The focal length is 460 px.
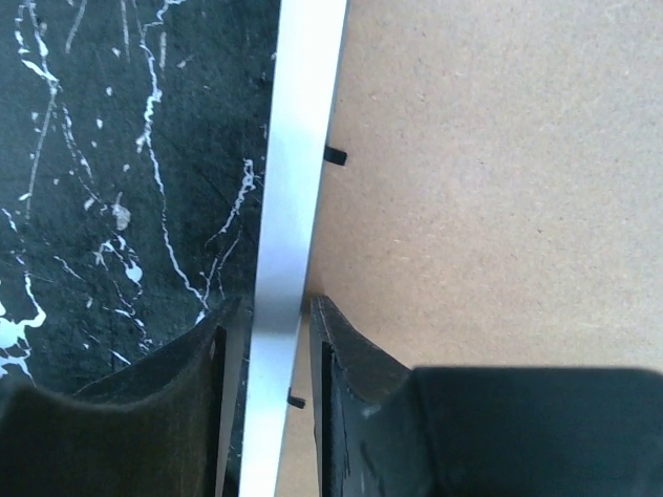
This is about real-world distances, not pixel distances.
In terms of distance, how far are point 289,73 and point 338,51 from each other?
0.014m

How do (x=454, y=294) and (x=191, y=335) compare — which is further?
(x=454, y=294)

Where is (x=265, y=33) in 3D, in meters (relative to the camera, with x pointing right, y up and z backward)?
(-0.018, 0.058, -0.122)

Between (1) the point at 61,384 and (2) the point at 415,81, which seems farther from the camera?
(1) the point at 61,384

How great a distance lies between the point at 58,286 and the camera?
0.521 ft

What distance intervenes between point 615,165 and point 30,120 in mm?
177

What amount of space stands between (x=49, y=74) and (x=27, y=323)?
0.097 metres

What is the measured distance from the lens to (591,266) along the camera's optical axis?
0.526ft

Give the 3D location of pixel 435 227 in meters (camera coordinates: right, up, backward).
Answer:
(0.034, 0.007, -0.151)

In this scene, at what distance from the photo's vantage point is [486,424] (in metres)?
0.032

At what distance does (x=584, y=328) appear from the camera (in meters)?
0.173

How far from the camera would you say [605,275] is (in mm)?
162

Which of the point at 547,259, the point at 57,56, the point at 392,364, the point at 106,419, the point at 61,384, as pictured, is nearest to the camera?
the point at 106,419

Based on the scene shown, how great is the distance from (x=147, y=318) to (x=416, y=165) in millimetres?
111

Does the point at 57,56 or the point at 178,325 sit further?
the point at 178,325

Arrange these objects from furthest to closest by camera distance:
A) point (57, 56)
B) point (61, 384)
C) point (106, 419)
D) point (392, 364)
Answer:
point (61, 384), point (57, 56), point (392, 364), point (106, 419)

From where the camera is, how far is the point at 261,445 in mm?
183

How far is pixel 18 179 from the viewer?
139 millimetres

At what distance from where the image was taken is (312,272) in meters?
0.157

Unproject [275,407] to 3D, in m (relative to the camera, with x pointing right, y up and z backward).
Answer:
(-0.022, -0.062, -0.174)

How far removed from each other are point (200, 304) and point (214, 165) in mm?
54

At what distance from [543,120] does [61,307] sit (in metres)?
0.175

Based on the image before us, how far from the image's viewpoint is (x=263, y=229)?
0.463ft
